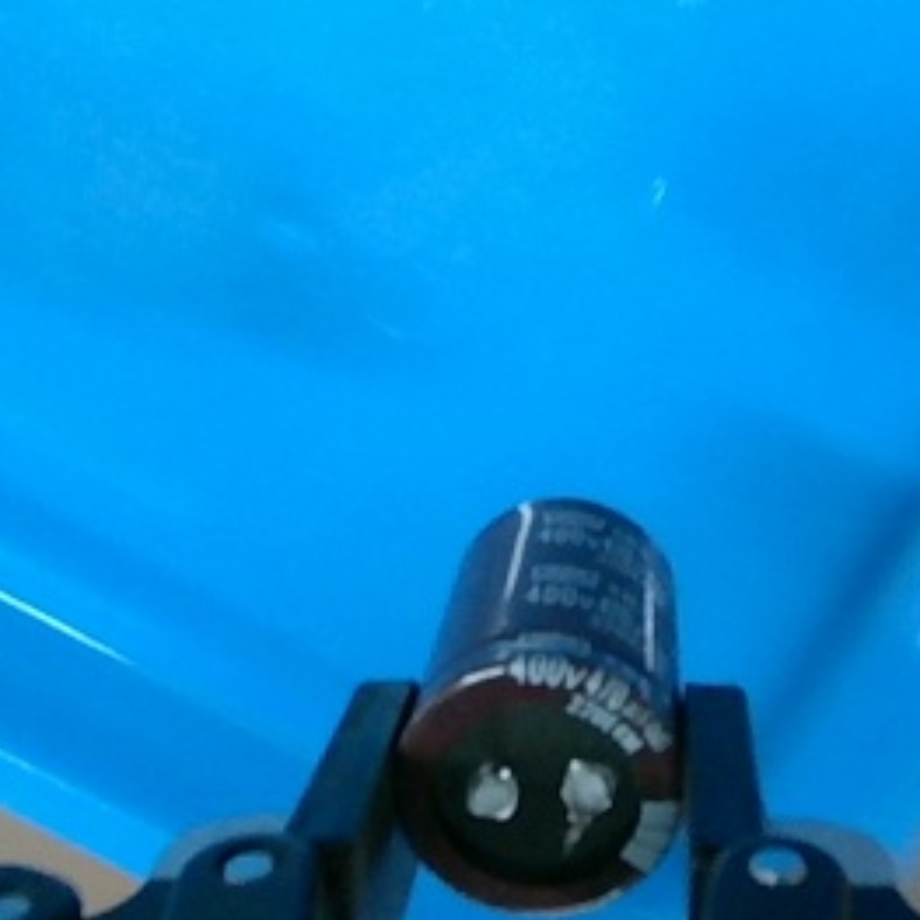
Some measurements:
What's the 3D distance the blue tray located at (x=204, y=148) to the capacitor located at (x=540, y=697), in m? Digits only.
0.169

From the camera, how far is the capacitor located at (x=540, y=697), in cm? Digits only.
13.9

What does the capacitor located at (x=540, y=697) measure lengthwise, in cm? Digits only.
4.9

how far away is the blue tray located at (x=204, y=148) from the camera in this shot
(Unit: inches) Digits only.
10.7

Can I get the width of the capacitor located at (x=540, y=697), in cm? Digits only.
2.8

